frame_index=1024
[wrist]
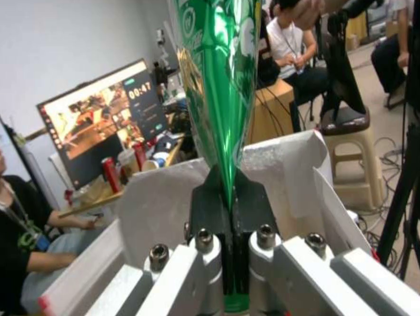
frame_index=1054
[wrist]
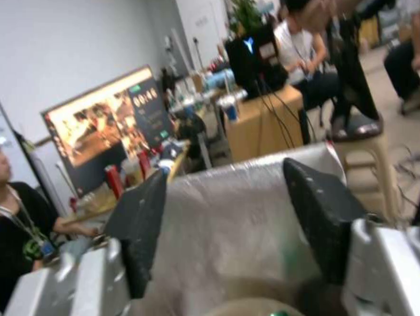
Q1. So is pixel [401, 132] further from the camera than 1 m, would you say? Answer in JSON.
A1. {"answer": true}

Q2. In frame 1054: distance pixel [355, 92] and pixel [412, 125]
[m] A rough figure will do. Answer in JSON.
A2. {"answer_m": 1.3}

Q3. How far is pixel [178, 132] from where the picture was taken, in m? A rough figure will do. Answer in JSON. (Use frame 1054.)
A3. {"answer_m": 1.8}

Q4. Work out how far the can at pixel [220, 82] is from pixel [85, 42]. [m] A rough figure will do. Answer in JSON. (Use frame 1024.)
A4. {"answer_m": 4.0}

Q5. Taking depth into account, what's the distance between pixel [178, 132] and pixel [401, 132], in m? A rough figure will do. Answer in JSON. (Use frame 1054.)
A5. {"answer_m": 2.1}

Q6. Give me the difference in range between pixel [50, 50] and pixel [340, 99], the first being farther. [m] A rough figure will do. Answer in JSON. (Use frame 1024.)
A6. {"answer_m": 1.2}

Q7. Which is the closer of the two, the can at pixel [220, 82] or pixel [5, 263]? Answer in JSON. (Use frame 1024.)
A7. {"answer": "can at pixel [220, 82]"}

